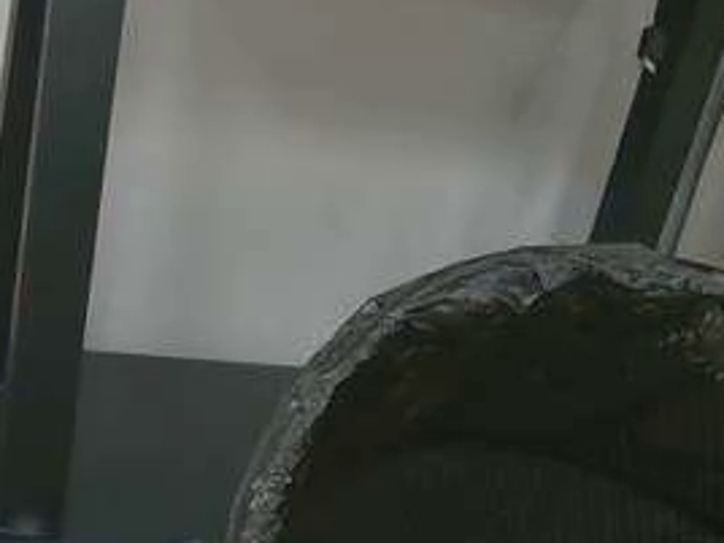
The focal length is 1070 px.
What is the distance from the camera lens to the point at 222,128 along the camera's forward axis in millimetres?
902

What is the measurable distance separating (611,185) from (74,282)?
534 mm

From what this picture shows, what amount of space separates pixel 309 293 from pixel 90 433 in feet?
0.985

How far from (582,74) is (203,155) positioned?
1.154 feet

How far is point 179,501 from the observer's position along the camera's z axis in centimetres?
68.3

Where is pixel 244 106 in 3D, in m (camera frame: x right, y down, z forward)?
(-0.101, -0.139, 0.904)

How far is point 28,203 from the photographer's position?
563mm

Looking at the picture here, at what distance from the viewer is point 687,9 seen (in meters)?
0.897

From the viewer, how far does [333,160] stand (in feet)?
3.116

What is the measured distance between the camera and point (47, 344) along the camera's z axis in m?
0.574

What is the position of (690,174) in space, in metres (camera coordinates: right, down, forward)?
(0.291, -0.087, 1.042)

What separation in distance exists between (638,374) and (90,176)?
0.375 metres

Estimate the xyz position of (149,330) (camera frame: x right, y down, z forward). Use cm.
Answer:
(-18.9, 5.3, 93.4)

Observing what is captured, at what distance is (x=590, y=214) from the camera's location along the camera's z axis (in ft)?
3.486

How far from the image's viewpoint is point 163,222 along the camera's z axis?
90.9 cm

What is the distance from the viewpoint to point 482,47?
967 mm

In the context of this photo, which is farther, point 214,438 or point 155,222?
point 155,222

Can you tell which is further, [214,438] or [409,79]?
[409,79]

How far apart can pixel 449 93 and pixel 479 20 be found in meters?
0.065

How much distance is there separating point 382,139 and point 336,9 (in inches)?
4.78
